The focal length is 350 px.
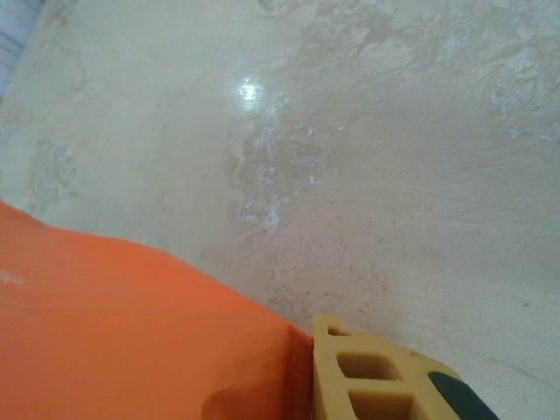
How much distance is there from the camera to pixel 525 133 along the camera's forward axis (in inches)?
8.45

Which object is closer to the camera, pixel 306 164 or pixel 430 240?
pixel 430 240

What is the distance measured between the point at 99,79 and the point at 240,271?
1.131 feet

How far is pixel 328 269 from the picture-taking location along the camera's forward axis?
24.3cm

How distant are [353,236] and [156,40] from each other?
1.139 ft

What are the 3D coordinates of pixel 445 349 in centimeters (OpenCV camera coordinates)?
(9.8, 8.3, 20.0)

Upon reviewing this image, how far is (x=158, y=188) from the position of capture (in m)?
0.339

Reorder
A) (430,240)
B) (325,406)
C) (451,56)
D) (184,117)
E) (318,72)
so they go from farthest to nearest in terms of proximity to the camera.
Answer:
(184,117) > (318,72) > (451,56) > (430,240) > (325,406)

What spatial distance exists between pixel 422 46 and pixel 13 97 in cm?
59.6

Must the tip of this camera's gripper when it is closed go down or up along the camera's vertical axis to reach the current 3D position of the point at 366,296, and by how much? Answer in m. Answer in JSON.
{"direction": "down", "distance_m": 0.024}

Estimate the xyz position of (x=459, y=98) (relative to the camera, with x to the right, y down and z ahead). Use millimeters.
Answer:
(127, -76, 239)

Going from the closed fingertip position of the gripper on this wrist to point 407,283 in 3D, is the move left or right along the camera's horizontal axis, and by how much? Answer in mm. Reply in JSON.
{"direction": "right", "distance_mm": 82}

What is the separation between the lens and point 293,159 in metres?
0.282

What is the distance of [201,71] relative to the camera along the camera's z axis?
0.364 m

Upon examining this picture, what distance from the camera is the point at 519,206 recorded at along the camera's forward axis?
20.5cm

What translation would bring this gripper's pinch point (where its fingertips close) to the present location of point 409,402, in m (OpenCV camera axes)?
(0.021, -0.002, -0.038)

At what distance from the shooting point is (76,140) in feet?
1.398

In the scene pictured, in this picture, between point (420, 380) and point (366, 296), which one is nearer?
point (420, 380)

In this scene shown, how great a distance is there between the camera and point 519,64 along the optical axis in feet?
0.750

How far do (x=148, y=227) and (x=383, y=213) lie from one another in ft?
0.717

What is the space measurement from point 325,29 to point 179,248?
236mm

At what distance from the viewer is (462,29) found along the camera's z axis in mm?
253

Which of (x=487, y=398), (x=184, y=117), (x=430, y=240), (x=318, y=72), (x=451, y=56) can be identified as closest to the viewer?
(x=487, y=398)

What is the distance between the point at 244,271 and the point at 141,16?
0.381 meters

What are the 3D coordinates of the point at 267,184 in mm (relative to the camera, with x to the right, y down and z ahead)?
(-9, -20, 286)

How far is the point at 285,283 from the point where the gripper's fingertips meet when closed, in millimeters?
162

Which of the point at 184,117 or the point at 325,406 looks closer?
the point at 325,406
